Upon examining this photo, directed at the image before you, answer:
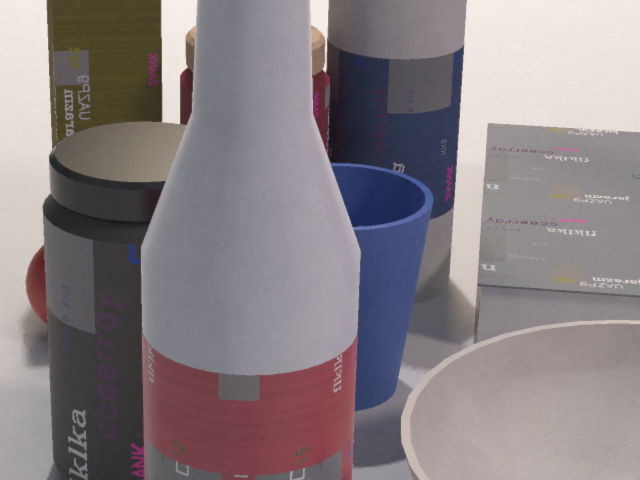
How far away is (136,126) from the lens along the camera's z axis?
0.589 meters

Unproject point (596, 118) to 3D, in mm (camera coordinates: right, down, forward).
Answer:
(165, -73, 995)

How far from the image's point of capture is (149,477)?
1.537 ft

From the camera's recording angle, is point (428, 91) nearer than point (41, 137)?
Yes

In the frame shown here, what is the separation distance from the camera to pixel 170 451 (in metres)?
0.454

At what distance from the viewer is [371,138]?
717mm

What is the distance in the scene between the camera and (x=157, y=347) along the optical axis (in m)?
0.446

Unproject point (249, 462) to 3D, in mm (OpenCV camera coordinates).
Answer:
(-19, 60, 446)

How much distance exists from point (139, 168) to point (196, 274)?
0.423 feet

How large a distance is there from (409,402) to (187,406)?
13.3cm

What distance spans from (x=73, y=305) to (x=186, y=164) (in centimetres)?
14.2

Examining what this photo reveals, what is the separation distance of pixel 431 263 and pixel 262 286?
32.5 centimetres

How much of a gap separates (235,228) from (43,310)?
287mm

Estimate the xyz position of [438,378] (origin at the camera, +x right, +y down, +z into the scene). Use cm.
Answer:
(4.1, 4.8, 58.0)

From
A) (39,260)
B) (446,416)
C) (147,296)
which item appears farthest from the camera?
(39,260)

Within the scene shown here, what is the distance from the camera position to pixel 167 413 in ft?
1.478

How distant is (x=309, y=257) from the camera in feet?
1.415

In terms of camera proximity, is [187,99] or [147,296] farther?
[187,99]

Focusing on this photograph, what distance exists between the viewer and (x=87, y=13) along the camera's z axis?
2.257ft

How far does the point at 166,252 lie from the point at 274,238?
0.030 meters

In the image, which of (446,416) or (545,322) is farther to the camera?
(545,322)

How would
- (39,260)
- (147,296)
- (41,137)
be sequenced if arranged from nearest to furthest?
1. (147,296)
2. (39,260)
3. (41,137)

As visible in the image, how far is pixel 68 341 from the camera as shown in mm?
567
